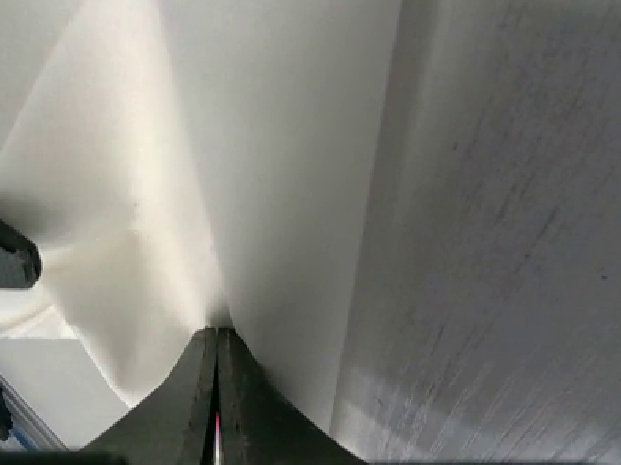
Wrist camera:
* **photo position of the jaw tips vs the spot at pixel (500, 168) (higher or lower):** lower
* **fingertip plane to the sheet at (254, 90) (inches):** 0.3
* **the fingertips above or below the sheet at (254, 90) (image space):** below
